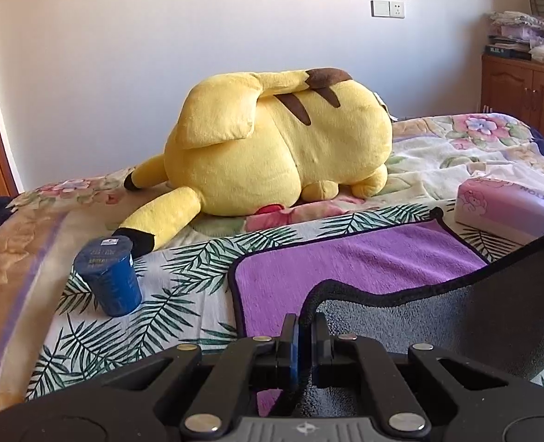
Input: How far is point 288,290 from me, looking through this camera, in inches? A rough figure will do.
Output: 13 in
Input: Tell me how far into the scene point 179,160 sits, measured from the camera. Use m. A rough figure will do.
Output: 0.48 m
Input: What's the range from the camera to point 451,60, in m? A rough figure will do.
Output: 1.43 m
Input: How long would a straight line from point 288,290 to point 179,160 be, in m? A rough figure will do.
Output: 0.27 m
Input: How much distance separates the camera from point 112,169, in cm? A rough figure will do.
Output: 147 cm
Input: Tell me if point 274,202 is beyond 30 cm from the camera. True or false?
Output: true
